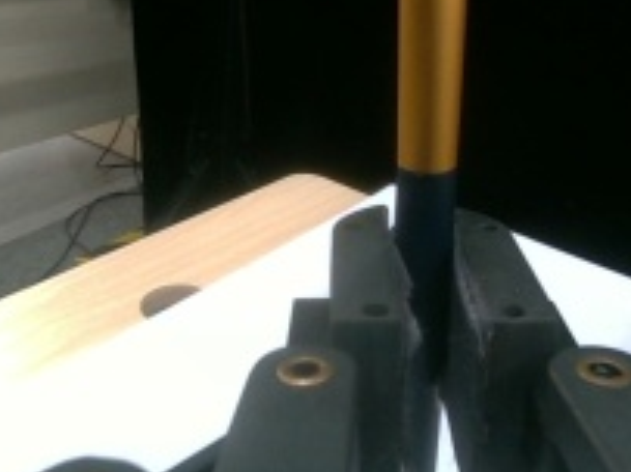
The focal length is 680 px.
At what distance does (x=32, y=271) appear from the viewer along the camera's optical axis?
1700 mm

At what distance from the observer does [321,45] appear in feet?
4.768

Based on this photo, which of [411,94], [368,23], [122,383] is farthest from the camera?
[368,23]

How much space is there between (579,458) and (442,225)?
37 millimetres

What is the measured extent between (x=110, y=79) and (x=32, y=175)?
1.280 ft

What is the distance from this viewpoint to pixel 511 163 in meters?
1.242

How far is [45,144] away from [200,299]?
1.802 meters

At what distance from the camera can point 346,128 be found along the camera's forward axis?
1.483 metres

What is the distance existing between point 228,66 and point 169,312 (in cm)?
112.4

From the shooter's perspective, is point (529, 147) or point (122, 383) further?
point (529, 147)

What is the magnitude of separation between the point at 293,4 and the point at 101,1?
0.546 m

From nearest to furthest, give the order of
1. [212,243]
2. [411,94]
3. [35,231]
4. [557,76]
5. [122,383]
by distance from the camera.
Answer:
1. [411,94]
2. [122,383]
3. [212,243]
4. [557,76]
5. [35,231]

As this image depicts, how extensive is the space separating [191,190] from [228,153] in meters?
0.122

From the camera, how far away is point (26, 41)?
62.06 inches

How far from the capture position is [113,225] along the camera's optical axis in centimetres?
193.5

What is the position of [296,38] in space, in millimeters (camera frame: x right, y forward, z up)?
(-40, 1497, 439)

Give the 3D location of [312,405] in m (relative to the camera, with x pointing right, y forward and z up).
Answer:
(0.000, 0.064, -0.016)

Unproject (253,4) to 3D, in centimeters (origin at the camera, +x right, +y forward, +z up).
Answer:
(-13.0, 142.4, 48.9)

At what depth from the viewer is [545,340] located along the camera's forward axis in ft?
0.243

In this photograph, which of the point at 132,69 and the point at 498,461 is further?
the point at 132,69

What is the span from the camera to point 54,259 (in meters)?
1.763

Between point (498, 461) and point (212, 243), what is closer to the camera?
point (498, 461)

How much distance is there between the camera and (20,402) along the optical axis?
0.352 meters
